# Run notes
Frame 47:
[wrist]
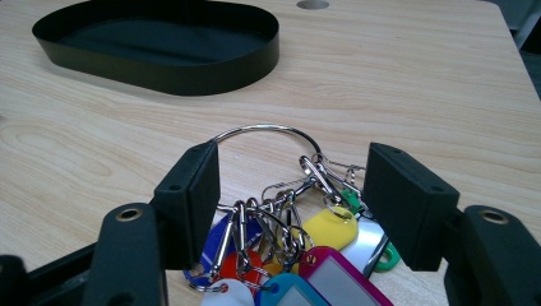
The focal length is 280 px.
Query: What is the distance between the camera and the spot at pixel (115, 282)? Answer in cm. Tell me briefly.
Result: It's roughly 4.7 cm from the lens.
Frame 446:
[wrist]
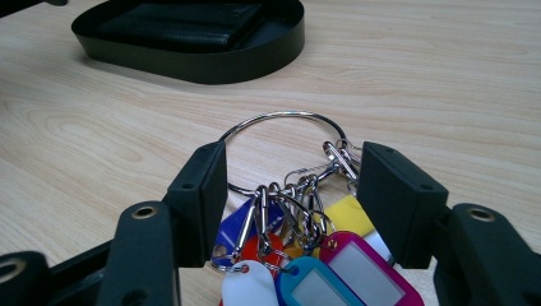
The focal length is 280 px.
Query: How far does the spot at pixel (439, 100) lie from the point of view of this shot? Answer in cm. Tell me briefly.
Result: Roughly 20.7 cm from the viewpoint.
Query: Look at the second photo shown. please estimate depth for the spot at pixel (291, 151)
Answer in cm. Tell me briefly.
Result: Approximately 18.6 cm.
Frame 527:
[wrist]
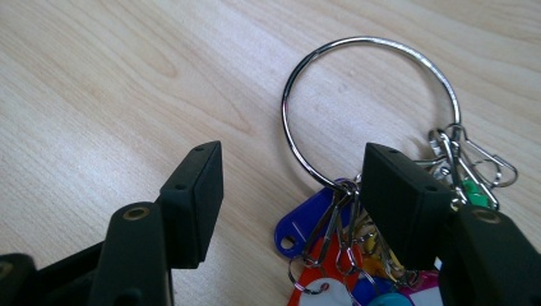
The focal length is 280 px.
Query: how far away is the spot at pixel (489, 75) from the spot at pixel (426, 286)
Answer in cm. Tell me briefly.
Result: Looks like 11.7 cm.
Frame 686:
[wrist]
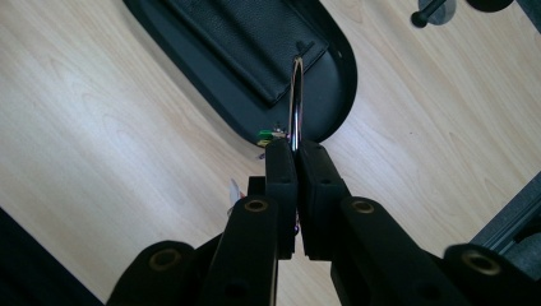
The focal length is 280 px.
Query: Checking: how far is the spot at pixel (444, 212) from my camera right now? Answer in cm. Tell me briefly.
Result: It's roughly 34.4 cm from the lens.
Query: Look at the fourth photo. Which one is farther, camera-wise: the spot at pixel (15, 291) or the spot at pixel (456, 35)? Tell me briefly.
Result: It's the spot at pixel (456, 35).
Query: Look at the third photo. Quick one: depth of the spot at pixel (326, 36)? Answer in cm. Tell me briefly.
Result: It's about 14.9 cm away.
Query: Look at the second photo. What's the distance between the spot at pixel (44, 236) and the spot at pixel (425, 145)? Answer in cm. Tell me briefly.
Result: Estimated: 23.8 cm.
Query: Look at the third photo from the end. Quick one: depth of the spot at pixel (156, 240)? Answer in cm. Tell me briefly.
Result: Roughly 5.8 cm.
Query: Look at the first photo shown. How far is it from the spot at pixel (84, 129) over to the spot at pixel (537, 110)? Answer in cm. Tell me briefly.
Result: About 36.5 cm.
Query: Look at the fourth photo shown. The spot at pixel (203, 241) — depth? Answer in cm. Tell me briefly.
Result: 30.7 cm or so.
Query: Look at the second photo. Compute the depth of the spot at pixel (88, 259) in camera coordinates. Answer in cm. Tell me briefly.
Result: Depth: 6.3 cm.
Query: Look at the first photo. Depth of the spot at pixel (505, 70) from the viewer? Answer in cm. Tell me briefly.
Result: Close to 26.6 cm.
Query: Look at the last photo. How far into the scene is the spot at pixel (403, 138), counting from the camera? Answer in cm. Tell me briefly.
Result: The camera is 33.4 cm from the spot at pixel (403, 138).
